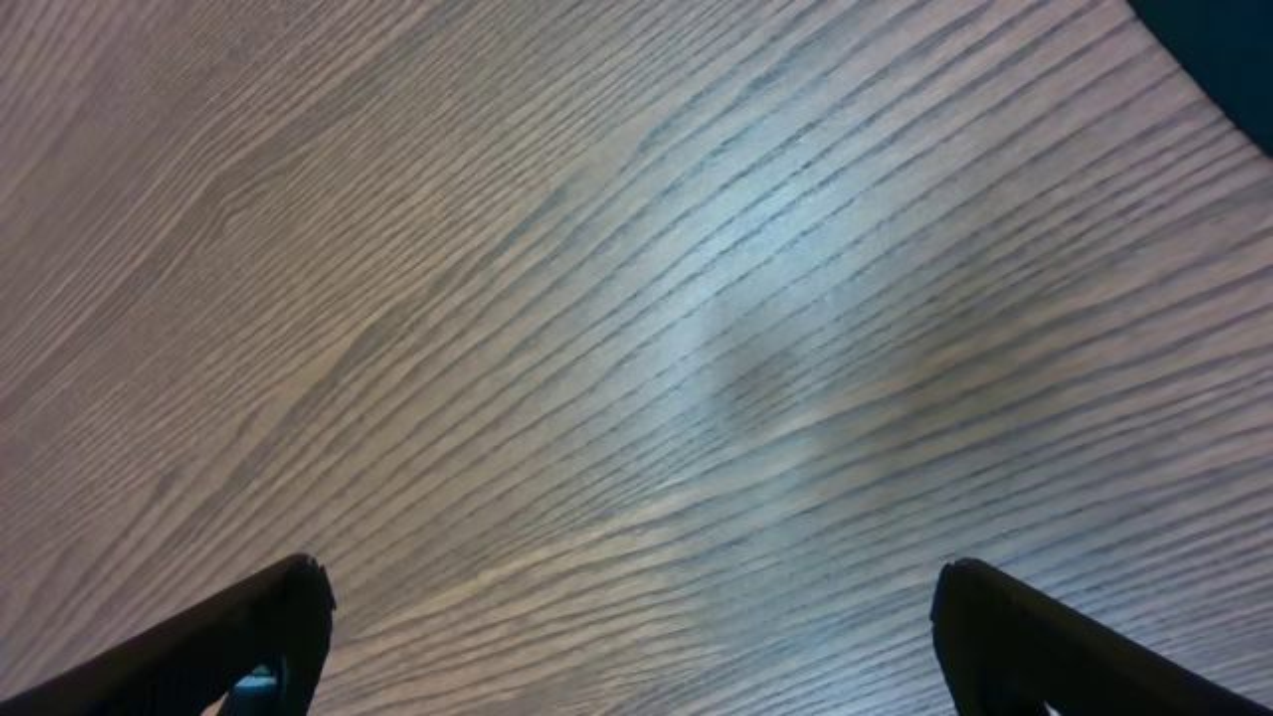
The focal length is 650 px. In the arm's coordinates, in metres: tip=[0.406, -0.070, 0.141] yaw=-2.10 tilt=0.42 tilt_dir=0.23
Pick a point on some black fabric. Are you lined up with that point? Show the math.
Black fabric: at (1214, 32)
Going straight down, the gripper lands at: (751, 400)
Gap right in the picture ~ 0.126 m
Gap up in the picture ~ 0.113 m
Picture right, in the arm's axes = (cos(yaw), sin(yaw)) = (cos(-2.10), sin(-2.10)) = (-0.505, -0.863)
Picture up, in the arm's axes = (-sin(yaw), cos(yaw)) = (0.863, -0.505)
Move = gap right * picture right + gap up * picture up = 0.126 * (-0.505, -0.863) + 0.113 * (0.863, -0.505) = (0.034, -0.166) m
Goal = tip + move = (0.406, -0.070) + (0.034, -0.166) = (0.440, -0.236) m
Distance to move = sqrt(0.034**2 + (-0.166)**2) = 0.169 m
Lined up (within 0.02 m)? 0.169 >= 0.02, so no
